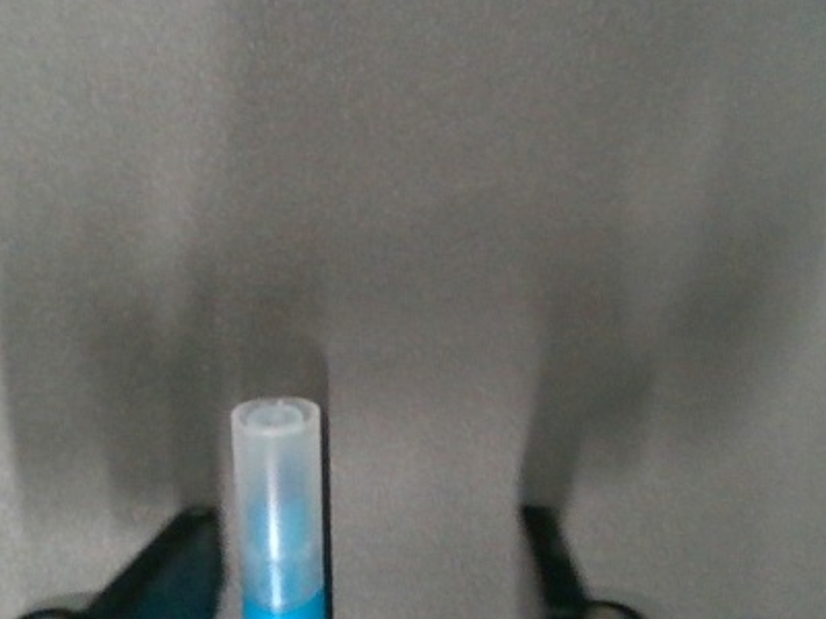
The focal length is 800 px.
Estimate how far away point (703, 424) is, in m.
0.154
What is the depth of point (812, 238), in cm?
14.7
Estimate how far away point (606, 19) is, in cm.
13.3
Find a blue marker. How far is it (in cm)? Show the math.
Position in the image: (275, 434)
Opposite edges: (243, 584), (323, 580)
Size in pixels = √((323 − 243)² + (584 − 580)²) = 80 px
Real size ≈ 1.4 cm
Depth = focal length × real size / size in pixels = 800 × 1.4 / 80 = 14.0 cm
